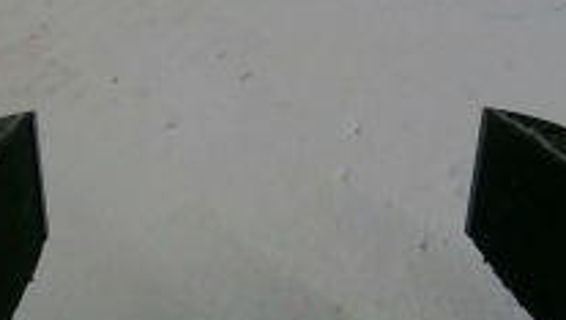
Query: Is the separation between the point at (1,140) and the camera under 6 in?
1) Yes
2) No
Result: 1)
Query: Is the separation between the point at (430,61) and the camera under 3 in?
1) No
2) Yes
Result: 1)
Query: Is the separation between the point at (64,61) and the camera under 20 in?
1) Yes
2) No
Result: 1)
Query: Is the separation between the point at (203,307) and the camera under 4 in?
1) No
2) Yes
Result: 1)
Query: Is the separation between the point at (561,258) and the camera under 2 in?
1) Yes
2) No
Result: 2)
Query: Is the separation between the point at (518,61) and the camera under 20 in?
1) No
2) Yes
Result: 2)
